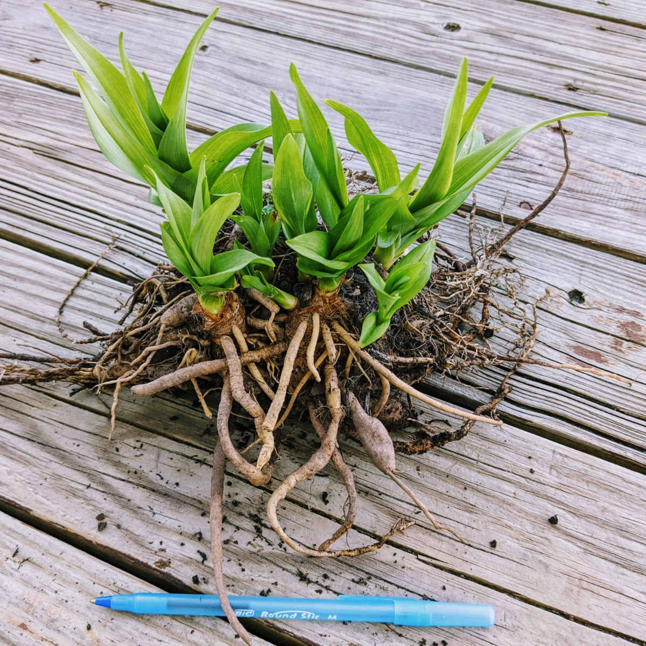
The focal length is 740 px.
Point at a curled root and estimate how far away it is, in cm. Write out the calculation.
Position in the image: (313, 469)
Edge pixels: (318, 555), (326, 365)
Size in the image = sqrt((326 - 318)^2 + (555 - 365)^2) = 190 px
Physical size ≈ 7.5 cm
Depth = focal length * physical size / size in the image = 740 * 7.5 / 190 = 29.2 cm
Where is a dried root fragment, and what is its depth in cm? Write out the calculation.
Position in the image: (385, 454)
Edge pixels: (348, 393), (465, 543)
Size in the image = sqrt((465 - 348)^2 + (543 - 393)^2) = 190 px
Physical size ≈ 7.6 cm
Depth = focal length * physical size / size in the image = 740 * 7.6 / 190 = 29.6 cm
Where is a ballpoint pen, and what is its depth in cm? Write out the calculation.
Position in the image: (311, 608)
Edge pixels: (95, 602), (492, 615)
Size in the image = sqrt((492 - 95)^2 + (615 - 602)^2) = 397 px
Physical size ≈ 15.8 cm
Depth = focal length * physical size / size in the image = 740 * 15.8 / 397 = 29.5 cm
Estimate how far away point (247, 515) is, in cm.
31.3
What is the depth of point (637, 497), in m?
0.322
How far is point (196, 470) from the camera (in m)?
0.323
